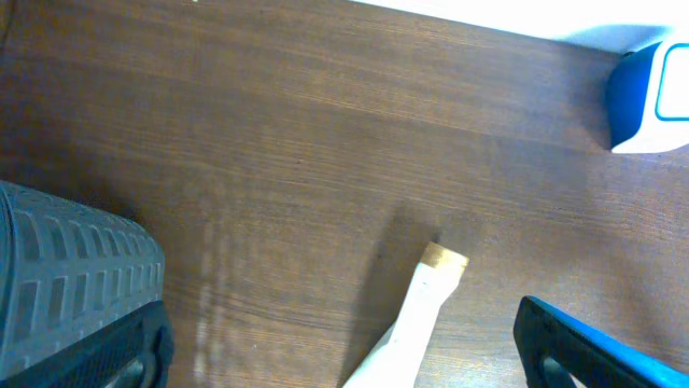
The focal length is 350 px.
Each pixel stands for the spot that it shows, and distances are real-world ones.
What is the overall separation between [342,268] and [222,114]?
0.24 meters

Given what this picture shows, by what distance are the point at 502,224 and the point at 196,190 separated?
1.247 ft

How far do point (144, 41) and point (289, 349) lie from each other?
1.367 ft

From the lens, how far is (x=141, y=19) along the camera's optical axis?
43.8cm

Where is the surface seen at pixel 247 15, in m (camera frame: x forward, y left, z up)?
(0.450, 0.128, 0.232)

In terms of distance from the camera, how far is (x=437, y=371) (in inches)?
16.23

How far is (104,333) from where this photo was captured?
7.2 cm

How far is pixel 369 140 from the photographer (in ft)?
1.45

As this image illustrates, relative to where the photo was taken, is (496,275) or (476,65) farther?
(476,65)

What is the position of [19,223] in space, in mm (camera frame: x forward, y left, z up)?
(189, 179, -16)

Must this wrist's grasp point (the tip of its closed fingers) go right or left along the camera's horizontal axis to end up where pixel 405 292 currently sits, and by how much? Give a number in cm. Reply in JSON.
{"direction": "right", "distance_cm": 7.2}

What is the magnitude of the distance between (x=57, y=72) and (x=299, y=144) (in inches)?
12.10

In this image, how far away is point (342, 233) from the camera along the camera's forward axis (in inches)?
16.70

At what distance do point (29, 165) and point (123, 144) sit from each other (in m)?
0.11

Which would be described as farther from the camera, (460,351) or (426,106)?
(426,106)

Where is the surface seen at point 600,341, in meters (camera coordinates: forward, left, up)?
(0.071, -0.052, -0.030)

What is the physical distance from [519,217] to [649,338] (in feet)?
0.74

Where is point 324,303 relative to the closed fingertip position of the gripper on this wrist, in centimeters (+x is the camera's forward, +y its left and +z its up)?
(31.6, 2.4, -9.4)

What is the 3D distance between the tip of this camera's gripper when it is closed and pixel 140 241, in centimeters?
32.4

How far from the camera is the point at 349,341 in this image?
0.41 metres

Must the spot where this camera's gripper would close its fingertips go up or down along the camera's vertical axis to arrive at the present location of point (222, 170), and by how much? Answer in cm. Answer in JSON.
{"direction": "up", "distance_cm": 6.3}

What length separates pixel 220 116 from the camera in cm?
43.0

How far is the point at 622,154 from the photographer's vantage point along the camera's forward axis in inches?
18.43

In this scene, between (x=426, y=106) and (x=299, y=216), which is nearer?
(x=299, y=216)

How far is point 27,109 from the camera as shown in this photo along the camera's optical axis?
0.41 m
